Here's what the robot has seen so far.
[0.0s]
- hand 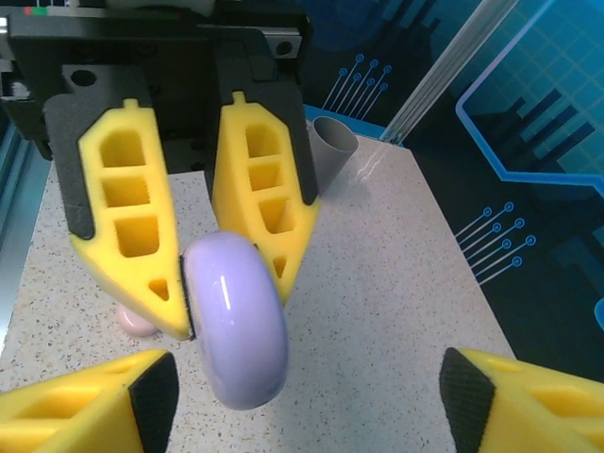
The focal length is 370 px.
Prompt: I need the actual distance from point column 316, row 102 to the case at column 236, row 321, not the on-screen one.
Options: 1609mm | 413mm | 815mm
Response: 815mm

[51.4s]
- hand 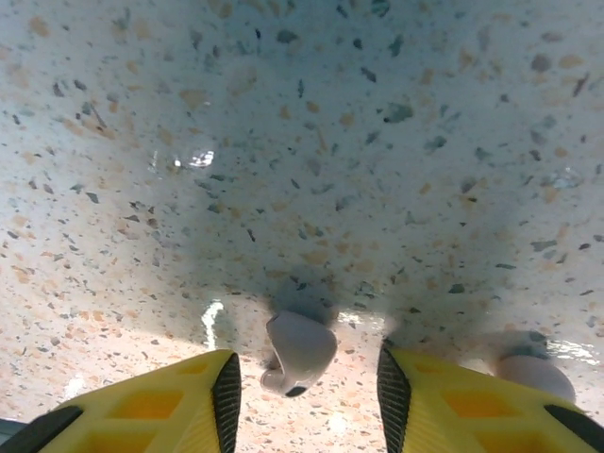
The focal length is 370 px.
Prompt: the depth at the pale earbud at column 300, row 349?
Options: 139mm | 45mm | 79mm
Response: 79mm

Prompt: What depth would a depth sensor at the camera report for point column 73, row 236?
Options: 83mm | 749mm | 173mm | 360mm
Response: 83mm

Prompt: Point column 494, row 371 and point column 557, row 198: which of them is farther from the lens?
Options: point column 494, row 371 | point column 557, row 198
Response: point column 494, row 371

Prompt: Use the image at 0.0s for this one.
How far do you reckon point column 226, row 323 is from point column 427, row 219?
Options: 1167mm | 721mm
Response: 721mm

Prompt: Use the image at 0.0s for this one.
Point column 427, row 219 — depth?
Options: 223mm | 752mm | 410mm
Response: 752mm

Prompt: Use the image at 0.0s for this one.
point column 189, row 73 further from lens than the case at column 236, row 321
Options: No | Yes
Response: Yes

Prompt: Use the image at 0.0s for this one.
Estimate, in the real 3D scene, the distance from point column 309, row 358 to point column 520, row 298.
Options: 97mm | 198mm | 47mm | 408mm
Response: 408mm

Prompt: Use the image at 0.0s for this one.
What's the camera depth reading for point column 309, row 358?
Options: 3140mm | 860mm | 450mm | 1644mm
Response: 450mm

